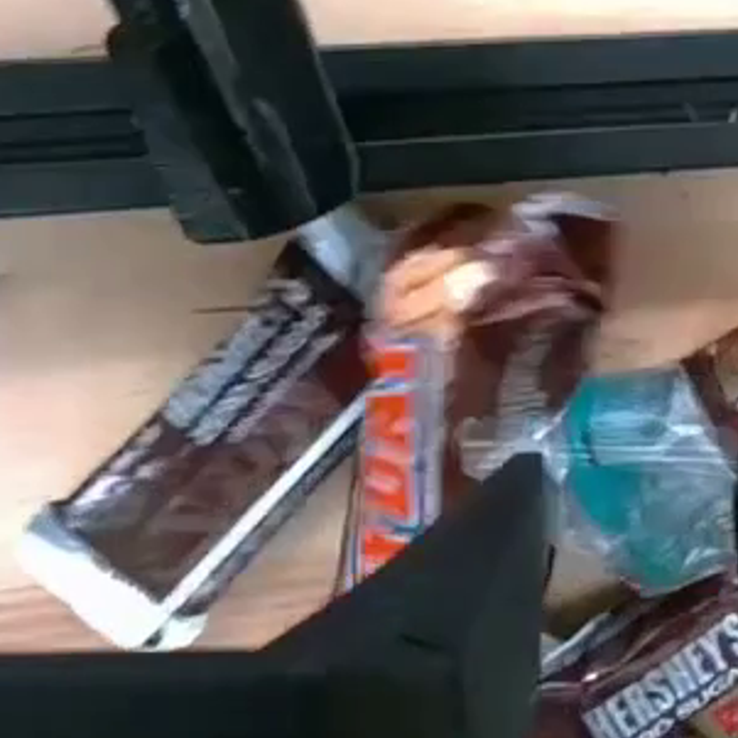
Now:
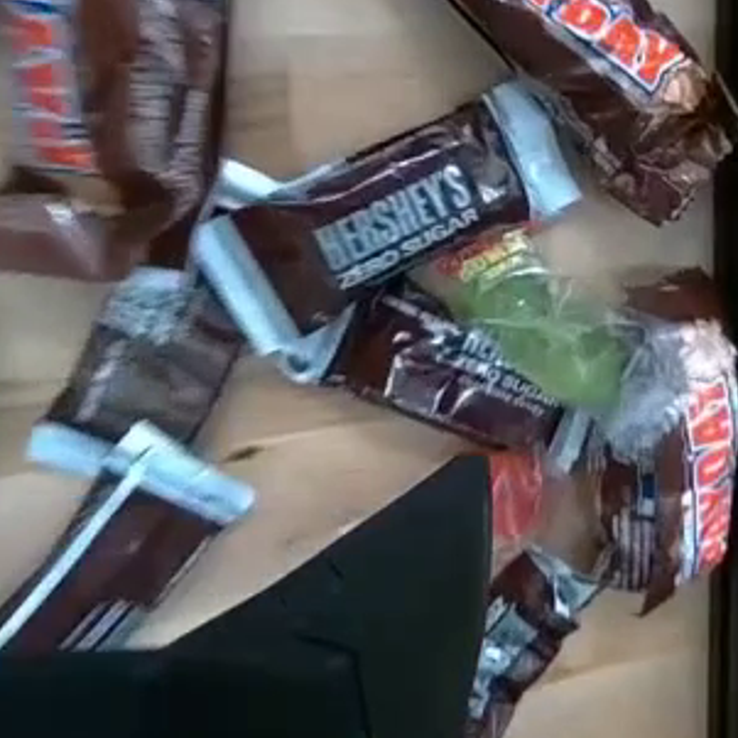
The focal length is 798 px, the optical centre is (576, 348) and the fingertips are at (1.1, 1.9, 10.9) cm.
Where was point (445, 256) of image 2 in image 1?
[724, 708]
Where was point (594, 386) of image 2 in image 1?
out of view
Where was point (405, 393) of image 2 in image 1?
out of view
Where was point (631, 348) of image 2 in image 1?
out of view
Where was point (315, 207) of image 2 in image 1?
[584, 688]
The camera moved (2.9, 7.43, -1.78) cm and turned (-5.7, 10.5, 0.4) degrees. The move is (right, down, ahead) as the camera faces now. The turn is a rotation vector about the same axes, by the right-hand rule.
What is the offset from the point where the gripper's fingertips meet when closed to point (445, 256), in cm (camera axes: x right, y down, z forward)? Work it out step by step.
In image 1: (724, 708)
Lens distortion: small
Corrected for the turn = (724, 708) rotated by (5.7, -10.5, -0.4) degrees = (575, 611)
Disparity in y = 611 - 256 = 355 px
Pixels from centre = 611 - 348 = 263 px
Depth = (focal length * move down - pixels from centre * move ahead) / disparity = (798 * 7.43 - 263 * (-1.78)) / 355 = (5929.14 - (-468.14)) / 355 = 6397.28 / 355 = 18.0 cm
Right of the camera = (x - centre x) * depth / focal length = (445 - 576) * 18.0 / 798 = -3.0 cm
Down from the camera = (y - centre y) * depth / focal length = (256 - 348) * 18.0 / 798 = -2.1 cm
Offset = (right, down, depth) - fingertips = (-3.0, -2.1, 18.0) - (1.1, 1.9, 10.9) = (-4.1, -4.0, 7.1) cm
Would closing now pinch that exact spot? no
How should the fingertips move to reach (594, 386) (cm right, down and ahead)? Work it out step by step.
In image 1: out of view, so can't triangulate
Depth ~ 18.3 cm
Right of the camera = (x - centre x) * depth / focal length = (594 - 576) * 18.3 / 798 = 0.4 cm
Down from the camera = (y - centre y) * depth / focal length = (386 - 348) * 18.3 / 798 = 0.9 cm
Offset = (right, down, depth) - fingertips = (0.4, 0.9, 18.3) - (1.1, 1.9, 10.9) = (-0.7, -1.0, 7.4) cm
Would closing now pinch that exact spot? no
